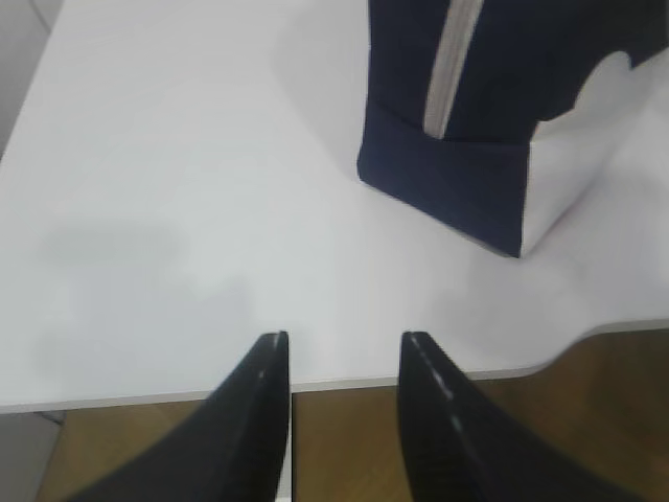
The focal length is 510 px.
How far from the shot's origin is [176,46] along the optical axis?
0.465m

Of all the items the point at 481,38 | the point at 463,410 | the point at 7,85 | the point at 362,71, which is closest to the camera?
the point at 463,410

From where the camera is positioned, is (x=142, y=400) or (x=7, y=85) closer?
(x=142, y=400)

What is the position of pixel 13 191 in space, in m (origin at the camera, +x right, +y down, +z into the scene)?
(-0.235, -0.031, 0.379)

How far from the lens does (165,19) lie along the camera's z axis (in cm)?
48.9

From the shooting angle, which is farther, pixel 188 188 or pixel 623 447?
pixel 623 447

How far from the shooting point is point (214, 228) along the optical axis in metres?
0.352

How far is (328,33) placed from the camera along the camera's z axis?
0.464 metres

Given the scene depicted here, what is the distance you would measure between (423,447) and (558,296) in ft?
0.809

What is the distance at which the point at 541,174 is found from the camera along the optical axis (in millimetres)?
273

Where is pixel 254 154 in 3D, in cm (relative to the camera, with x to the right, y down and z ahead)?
(-6.1, -6.0, 38.8)

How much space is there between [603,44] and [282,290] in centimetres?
21.3

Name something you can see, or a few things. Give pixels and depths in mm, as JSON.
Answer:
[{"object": "bag", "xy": [461, 166], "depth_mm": 281}]

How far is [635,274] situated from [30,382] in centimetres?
36.4

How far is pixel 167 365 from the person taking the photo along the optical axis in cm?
29.9

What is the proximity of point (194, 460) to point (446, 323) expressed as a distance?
0.250m

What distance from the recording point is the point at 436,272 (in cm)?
32.3

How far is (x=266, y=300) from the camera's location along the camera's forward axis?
319 millimetres
